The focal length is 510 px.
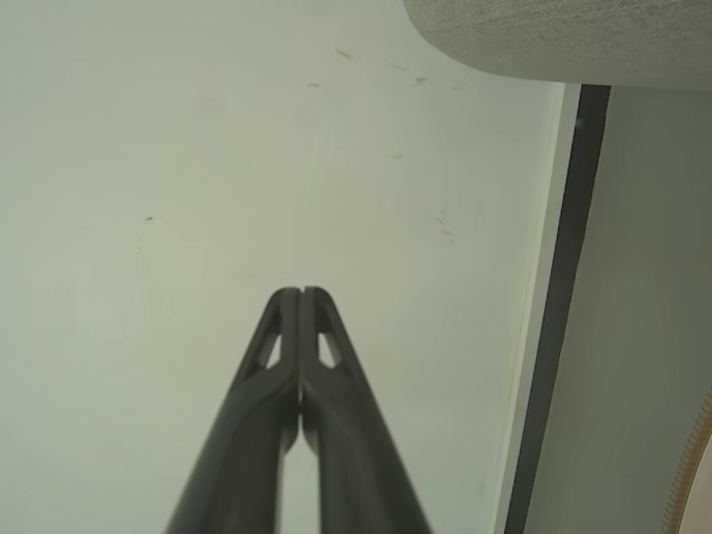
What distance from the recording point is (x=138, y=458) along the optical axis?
2.453 feet

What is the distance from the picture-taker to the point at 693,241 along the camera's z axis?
1.816 feet

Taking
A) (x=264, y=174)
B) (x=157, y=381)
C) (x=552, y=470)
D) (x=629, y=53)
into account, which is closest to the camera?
(x=629, y=53)

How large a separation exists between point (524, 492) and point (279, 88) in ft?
2.602

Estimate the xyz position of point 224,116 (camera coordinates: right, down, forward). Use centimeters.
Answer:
(-15.4, -17.7, 58.2)

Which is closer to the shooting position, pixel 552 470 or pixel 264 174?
pixel 264 174

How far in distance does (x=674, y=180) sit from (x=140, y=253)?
637mm

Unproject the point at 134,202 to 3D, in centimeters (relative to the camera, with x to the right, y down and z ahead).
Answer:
(-27.3, -7.9, 60.0)

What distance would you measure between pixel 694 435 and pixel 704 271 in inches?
8.55

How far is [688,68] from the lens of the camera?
23.4 centimetres

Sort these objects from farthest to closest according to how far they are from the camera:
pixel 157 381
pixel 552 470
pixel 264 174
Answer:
pixel 552 470
pixel 157 381
pixel 264 174

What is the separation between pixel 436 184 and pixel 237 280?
0.293 meters

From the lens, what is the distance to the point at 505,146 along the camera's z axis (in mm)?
659

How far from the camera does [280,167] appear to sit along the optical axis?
61.7 centimetres

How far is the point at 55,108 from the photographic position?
0.542m

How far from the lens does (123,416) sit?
0.713 m

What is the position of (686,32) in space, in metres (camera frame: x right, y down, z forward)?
(0.130, -0.092, 0.204)

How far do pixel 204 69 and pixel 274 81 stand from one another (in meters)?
0.079

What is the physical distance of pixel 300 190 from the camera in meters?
0.632

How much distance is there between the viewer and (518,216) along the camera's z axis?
2.300 feet

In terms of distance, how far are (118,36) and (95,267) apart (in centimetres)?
27.8

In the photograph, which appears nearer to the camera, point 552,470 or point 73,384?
point 73,384
